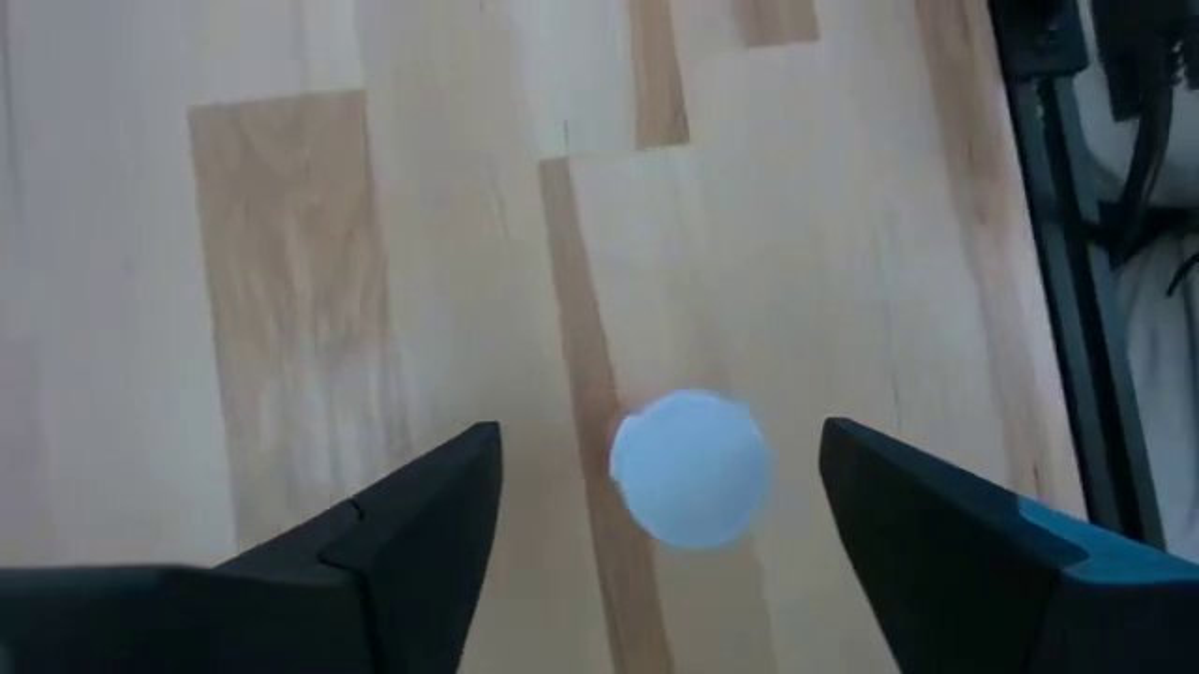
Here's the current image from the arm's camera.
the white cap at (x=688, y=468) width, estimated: 2.6 cm
